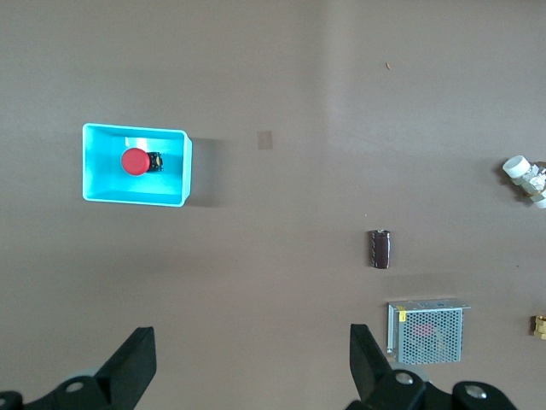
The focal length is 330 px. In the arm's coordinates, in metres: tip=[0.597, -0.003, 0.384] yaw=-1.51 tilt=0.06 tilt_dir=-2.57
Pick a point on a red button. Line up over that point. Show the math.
Red button: pixel (135, 160)
Where the gripper would land: (262, 213)
Error right in the image ~ -0.172 m
Error up in the image ~ 0.091 m
Image right, in the arm's axes = (cos(yaw), sin(yaw)) = (cos(-1.51), sin(-1.51)) = (0.061, -0.998)
Image up, in the arm's axes = (-sin(yaw), cos(yaw)) = (0.998, 0.061)
Move = error right * image right + error up * image up = -0.172 * (0.061, -0.998) + 0.091 * (0.998, 0.061) = (0.080, 0.177) m
Goal = tip + move = (0.597, -0.003) + (0.080, 0.177) = (0.677, 0.174) m
Length of the move = sqrt(0.080**2 + 0.177**2) = 0.194 m
Already lined up (within 0.02 m)? 0.194 >= 0.02, so no
